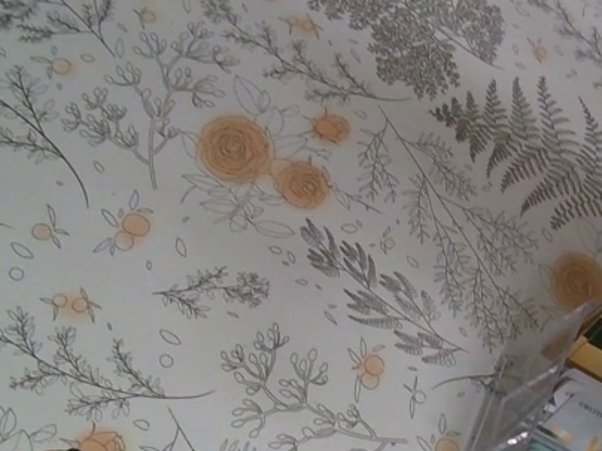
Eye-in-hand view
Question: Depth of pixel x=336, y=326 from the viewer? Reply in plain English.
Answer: From the lens, pixel x=336, y=326 is about 29.9 centimetres away.

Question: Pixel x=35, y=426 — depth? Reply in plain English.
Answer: The range from the camera to pixel x=35, y=426 is 26.2 centimetres.

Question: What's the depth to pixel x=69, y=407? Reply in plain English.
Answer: Looking through the camera, pixel x=69, y=407 is about 26.7 centimetres away.

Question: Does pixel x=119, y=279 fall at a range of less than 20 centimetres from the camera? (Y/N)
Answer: N.

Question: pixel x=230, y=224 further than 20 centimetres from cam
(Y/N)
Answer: Y.

